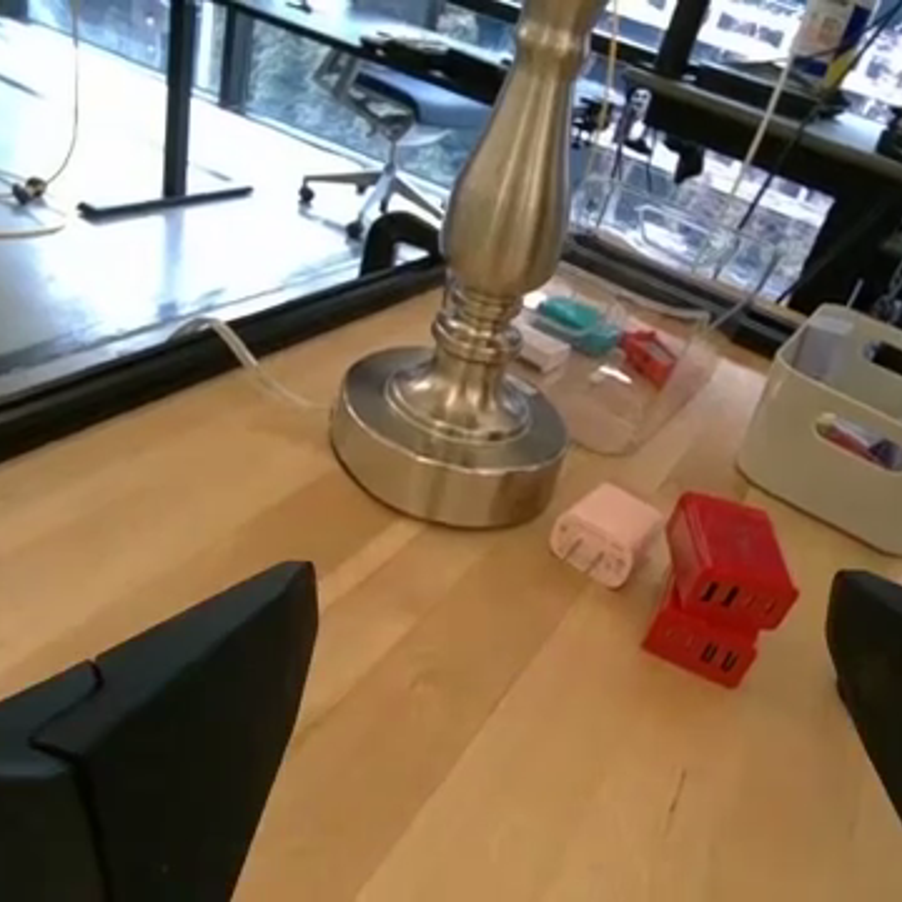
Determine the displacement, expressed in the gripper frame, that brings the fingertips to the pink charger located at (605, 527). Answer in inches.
You'd move 1.7 inches right, 4.3 inches down and 10.4 inches forward.
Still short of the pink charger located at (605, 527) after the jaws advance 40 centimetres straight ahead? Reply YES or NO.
NO.
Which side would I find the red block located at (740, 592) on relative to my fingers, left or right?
The answer is right.
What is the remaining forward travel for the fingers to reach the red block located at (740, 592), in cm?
About 20.8 centimetres.
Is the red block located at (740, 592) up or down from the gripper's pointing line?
In the gripper's frame, the vertical direction toward the red block located at (740, 592) is down.
